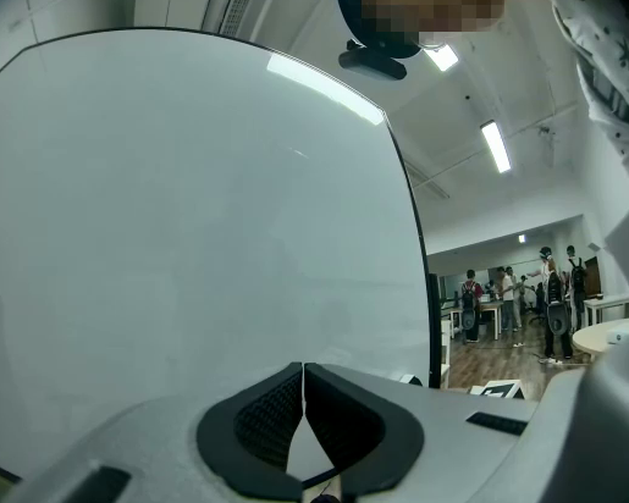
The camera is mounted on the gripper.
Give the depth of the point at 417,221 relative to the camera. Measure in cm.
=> 44.1 cm
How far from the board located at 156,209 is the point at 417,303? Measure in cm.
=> 46.0 cm
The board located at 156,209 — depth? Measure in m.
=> 0.157 m
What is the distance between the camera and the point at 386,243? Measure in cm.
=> 34.3 cm
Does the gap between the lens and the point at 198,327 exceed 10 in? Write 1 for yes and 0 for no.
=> 0
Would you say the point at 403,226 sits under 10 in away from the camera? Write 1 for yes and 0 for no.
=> 0
